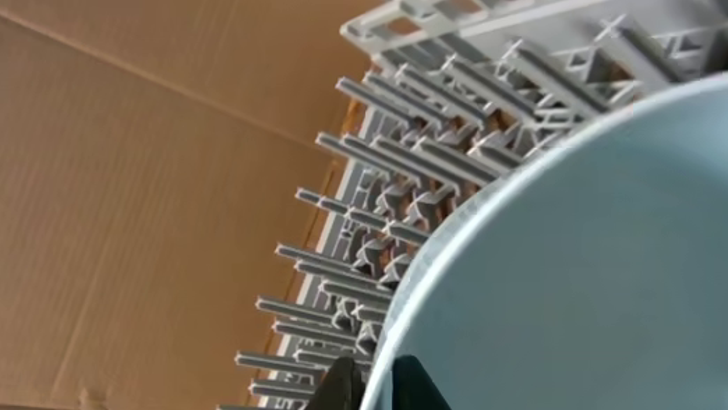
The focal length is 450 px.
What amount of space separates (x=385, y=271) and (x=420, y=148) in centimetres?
14.6

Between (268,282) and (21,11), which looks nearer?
(21,11)

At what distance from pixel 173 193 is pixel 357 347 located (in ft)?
0.898

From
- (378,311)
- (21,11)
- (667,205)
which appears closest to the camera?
(667,205)

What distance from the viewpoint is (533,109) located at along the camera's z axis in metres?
0.300

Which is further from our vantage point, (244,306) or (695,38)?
(244,306)

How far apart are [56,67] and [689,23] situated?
503 mm

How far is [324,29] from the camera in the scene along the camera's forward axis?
0.555m

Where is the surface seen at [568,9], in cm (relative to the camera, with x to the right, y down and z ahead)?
(11.6, -11.1, 25.9)

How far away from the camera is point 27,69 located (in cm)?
42.6

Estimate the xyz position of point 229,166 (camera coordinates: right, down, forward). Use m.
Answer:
(-0.156, -0.044, 0.528)

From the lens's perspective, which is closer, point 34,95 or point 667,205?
point 667,205

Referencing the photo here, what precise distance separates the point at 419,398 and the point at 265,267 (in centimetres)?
51.7

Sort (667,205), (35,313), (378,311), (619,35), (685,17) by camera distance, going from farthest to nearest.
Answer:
(35,313) > (378,311) > (685,17) > (619,35) > (667,205)

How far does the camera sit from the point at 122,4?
1.488 ft

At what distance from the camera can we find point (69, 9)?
0.434m

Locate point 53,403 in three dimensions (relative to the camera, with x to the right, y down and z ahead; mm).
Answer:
(-336, 215, 480)

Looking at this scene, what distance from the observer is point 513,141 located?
31.7cm

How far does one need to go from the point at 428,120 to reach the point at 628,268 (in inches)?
11.62

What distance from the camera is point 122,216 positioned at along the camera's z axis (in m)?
0.483

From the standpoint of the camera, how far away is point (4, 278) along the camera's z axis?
0.442 meters

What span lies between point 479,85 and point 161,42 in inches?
13.99

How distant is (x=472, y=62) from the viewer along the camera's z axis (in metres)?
0.361
